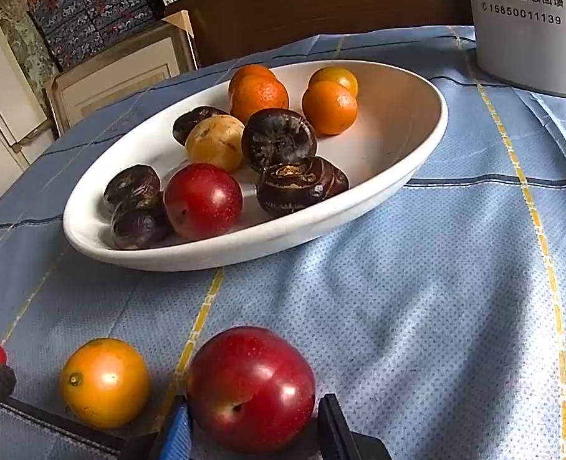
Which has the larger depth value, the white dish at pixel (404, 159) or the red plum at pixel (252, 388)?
white dish
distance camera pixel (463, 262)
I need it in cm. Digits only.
15.6
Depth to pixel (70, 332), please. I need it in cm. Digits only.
19.1
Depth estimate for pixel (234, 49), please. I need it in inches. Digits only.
44.0
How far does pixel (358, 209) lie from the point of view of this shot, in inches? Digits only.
6.2
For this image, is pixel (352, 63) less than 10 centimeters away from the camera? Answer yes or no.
no
